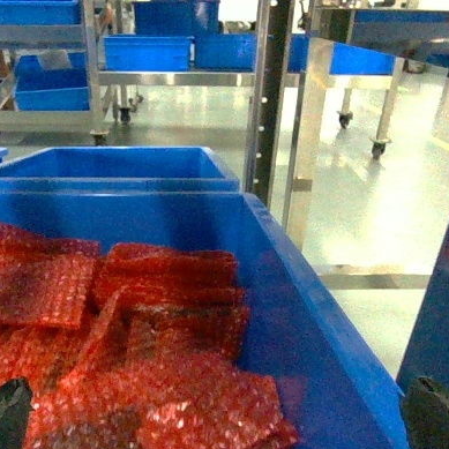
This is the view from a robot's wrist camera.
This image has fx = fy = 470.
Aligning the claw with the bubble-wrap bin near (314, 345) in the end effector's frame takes 6.3 centimetres right and 7.5 centimetres down.
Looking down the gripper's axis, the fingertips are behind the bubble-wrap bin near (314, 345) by 11.5 centimetres.
